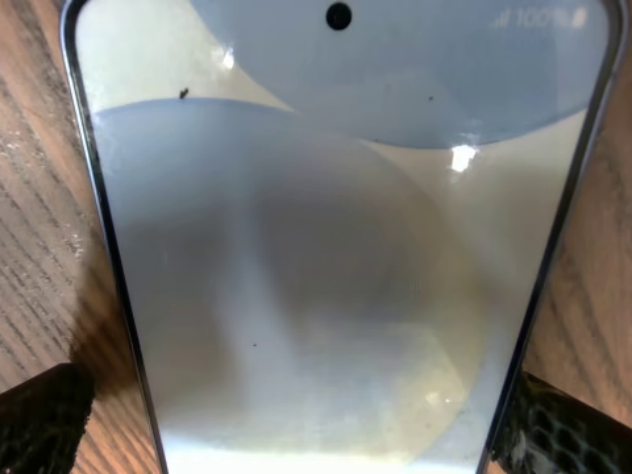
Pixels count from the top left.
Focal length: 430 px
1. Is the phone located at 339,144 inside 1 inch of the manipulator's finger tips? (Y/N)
N
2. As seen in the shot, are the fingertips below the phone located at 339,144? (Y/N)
Y
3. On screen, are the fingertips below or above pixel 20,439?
above
